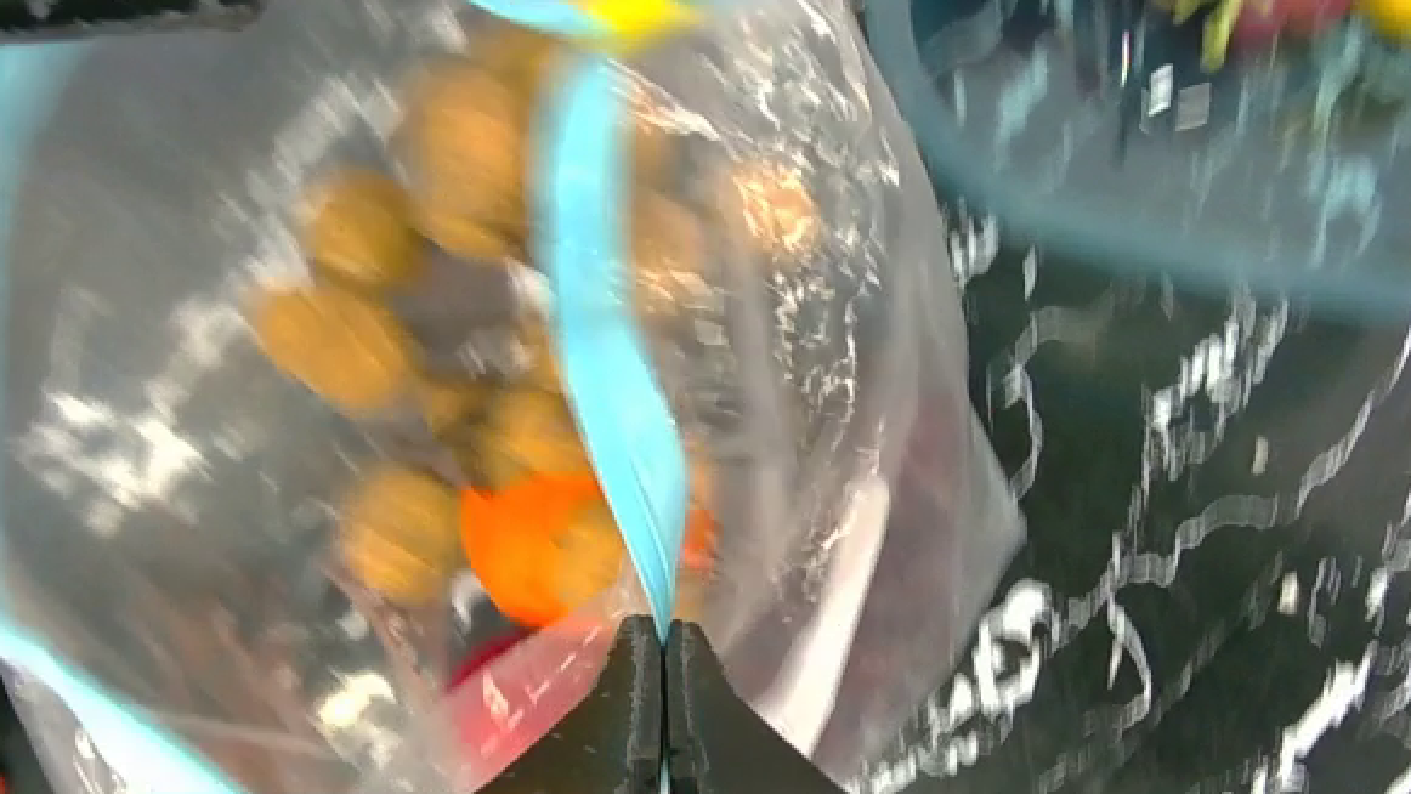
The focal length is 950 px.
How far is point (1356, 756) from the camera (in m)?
0.321
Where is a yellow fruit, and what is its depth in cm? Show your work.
Pixel: (399, 540)
Edges: (398, 469), (398, 600)
Span in the image = 600 − 469 = 131 px
Physical span ≈ 4.5 cm
Depth = focal length × physical span / span in the image = 950 × 4.5 / 131 = 32.6 cm
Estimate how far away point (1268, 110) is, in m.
0.341
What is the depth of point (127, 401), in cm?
35.3
